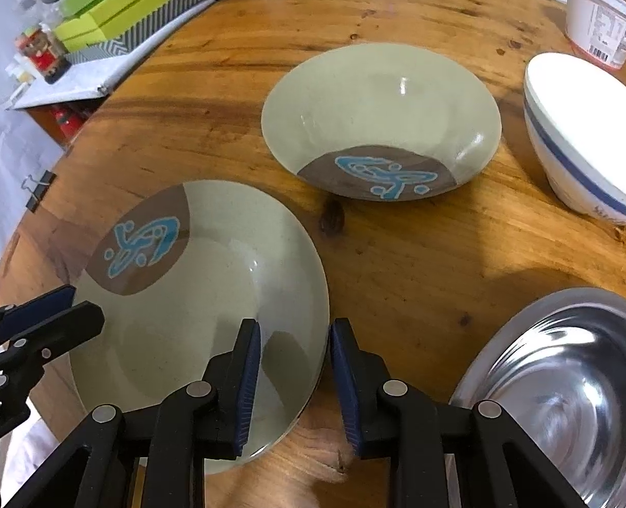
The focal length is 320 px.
> Compared with the point at column 264, row 420, is the point at column 271, row 236 closer to the camera?
No
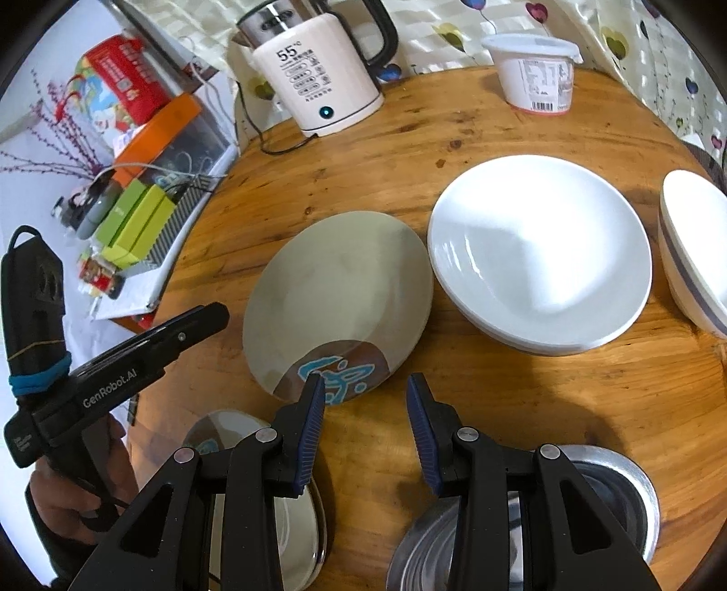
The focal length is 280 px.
> Compared with the point at column 562, row 145, is the point at column 205, row 192 closer to the camera?
No
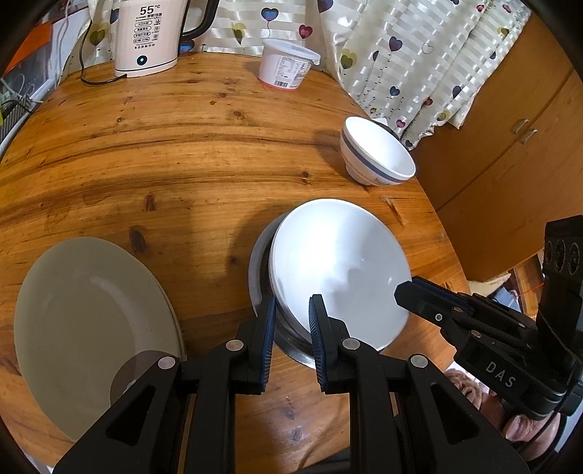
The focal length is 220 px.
> Compared with the point at column 391, row 65, is the point at column 188, row 262 closer to the camera?
Yes
